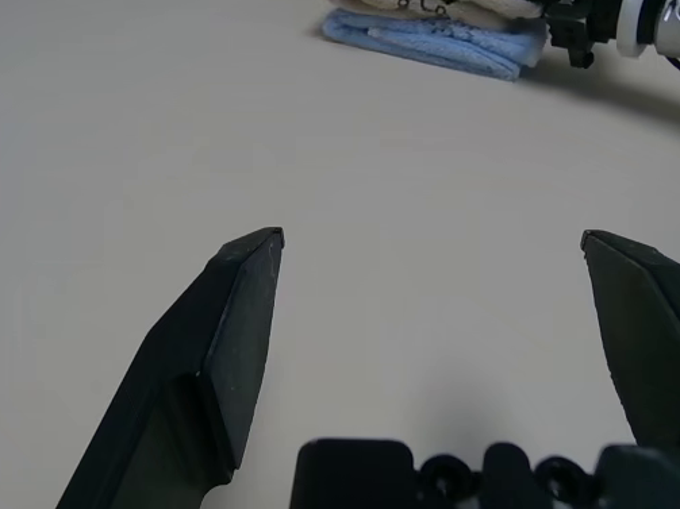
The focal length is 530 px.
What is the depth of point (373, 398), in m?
0.21
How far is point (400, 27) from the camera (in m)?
0.50
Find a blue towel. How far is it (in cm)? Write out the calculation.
Pixel: (441, 42)
Opposite edges: (335, 40), (541, 51)
Size in the image = sqrt((541 - 335)**2 + (51 - 40)**2) = 206 px
Physical size ~ 19.8 cm
Depth = focal length * physical size / size in the image = 530 * 19.8 / 206 = 50.9 cm
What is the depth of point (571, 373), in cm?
22.8
